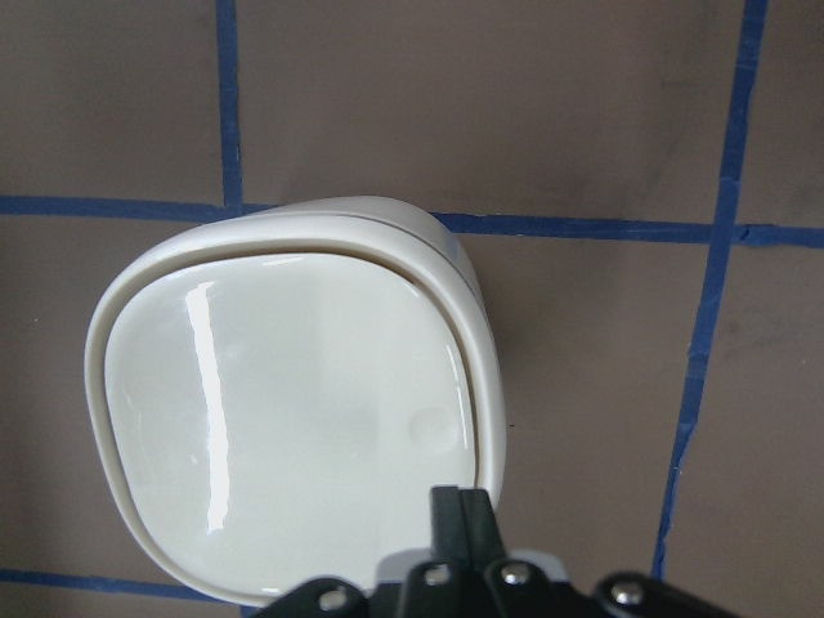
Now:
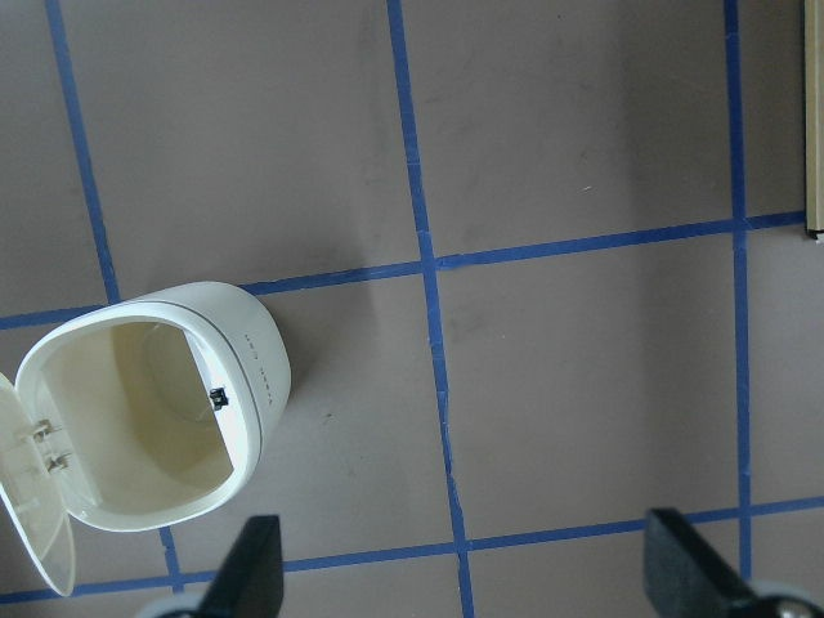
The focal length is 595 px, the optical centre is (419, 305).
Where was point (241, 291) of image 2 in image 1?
[439, 223]
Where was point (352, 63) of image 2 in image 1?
out of view
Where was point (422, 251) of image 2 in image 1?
[720, 211]
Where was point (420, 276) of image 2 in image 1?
[705, 248]
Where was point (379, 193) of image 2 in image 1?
[678, 106]
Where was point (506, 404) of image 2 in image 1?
[775, 459]
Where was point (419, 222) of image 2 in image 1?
[728, 163]
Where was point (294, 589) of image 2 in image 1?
out of view
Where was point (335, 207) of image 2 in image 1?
[602, 117]
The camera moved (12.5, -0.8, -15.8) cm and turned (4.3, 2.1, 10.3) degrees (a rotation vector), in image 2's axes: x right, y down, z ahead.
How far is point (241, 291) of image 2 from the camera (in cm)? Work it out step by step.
Match in image 1: (439, 223)
Lens distortion: small
Corrected for the turn = (439, 223) rotated by (-4.3, -2.1, -10.3) degrees = (406, 268)
Parallax in x = 406 - 241 = 165 px
Pixels from centre = 406 - 419 = -13 px
Depth = (focal length * move right - pixels from centre * move ahead) / parallax = (595 * 12.5 - (-13) * (-15.8)) / 165 = (7437.5 - 205.4) / 165 = 7232.1 / 165 = 43.8 cm
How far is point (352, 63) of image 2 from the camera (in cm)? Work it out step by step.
Match in image 1: out of view, so can't triangulate
Depth ~ 43.0 cm
